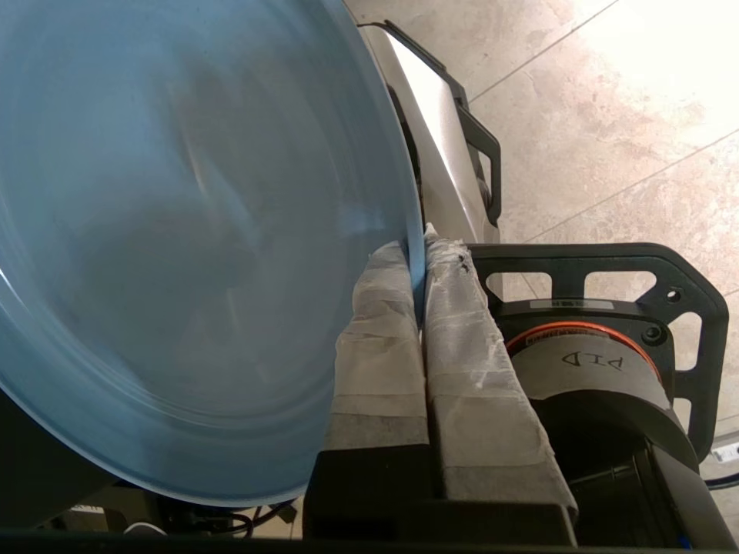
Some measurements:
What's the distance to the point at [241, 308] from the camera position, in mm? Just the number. 191
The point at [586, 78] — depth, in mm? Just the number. 958
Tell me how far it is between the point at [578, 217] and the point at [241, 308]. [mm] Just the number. 1044
